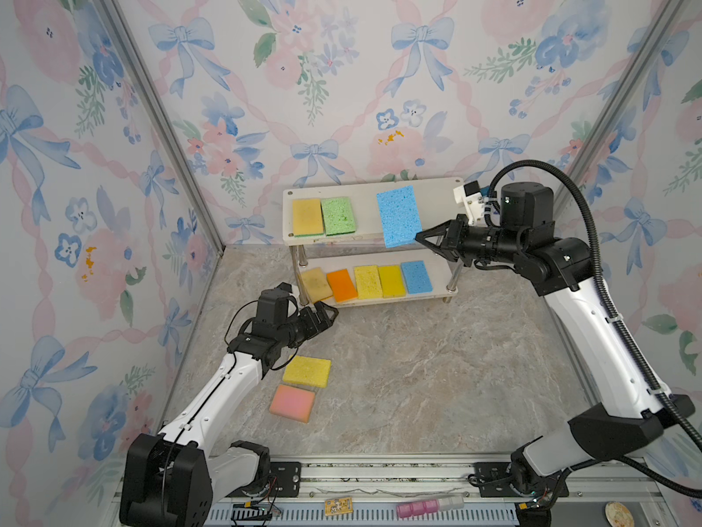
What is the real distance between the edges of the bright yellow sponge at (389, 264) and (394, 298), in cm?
12.2
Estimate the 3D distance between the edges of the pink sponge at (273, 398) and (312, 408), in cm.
11.2
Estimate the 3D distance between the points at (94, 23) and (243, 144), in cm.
37.6
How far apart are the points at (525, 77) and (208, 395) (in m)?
0.999
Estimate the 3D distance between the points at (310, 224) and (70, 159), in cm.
46.0
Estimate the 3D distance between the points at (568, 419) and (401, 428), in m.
0.433
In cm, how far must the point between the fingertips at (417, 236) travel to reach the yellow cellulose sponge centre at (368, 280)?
40.3
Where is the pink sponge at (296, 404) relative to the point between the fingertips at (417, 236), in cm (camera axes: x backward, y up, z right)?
-21.4, -40.9, -27.5
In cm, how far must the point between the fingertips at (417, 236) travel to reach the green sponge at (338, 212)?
23.9
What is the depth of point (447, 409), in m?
0.861
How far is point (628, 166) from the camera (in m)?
0.838
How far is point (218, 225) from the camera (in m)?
1.188
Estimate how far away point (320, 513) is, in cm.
72.0
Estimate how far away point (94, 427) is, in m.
0.670
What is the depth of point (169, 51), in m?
0.777
